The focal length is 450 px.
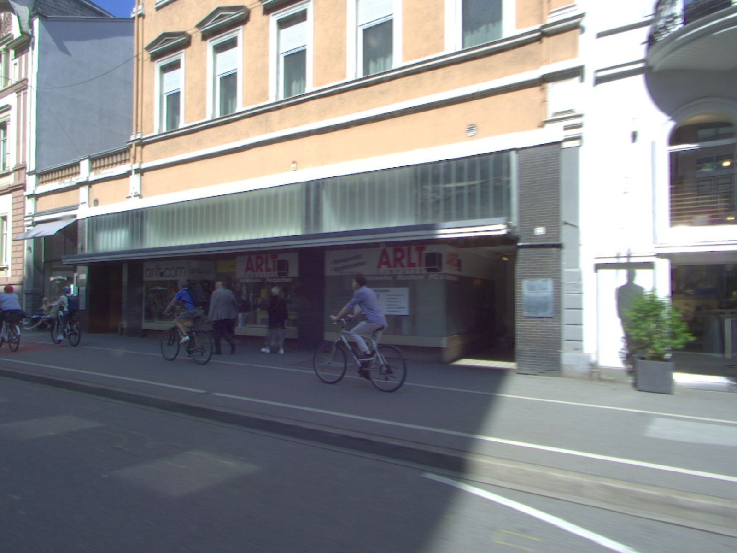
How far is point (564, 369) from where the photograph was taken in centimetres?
860

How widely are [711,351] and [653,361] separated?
3.14 metres

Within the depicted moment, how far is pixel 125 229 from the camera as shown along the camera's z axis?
15733 millimetres

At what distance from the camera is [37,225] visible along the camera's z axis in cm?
1852

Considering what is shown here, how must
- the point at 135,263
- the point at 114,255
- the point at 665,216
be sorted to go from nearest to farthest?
the point at 665,216 → the point at 114,255 → the point at 135,263

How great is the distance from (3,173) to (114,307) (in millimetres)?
9574

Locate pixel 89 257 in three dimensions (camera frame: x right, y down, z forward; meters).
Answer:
(-9.37, -0.61, 14.74)

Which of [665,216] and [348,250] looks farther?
[348,250]

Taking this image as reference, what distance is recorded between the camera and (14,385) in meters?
7.68

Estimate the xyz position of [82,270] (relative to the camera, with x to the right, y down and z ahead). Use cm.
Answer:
(-1082, -23, 1659)

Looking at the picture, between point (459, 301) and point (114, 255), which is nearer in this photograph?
point (459, 301)

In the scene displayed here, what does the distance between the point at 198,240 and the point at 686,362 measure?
13.5m

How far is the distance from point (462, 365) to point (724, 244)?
16.3ft

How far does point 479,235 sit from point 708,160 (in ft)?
25.7

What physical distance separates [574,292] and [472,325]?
3262 millimetres

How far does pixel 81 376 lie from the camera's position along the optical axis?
7.96m

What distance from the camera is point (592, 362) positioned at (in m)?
8.40

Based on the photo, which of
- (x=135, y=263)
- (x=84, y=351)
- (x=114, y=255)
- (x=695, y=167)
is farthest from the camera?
(x=135, y=263)

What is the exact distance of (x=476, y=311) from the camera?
39.2 feet

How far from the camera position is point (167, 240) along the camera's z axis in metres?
15.6

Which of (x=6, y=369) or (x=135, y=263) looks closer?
(x=6, y=369)

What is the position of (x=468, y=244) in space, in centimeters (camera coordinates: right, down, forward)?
(211, -65, 971)

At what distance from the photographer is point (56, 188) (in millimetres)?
17842
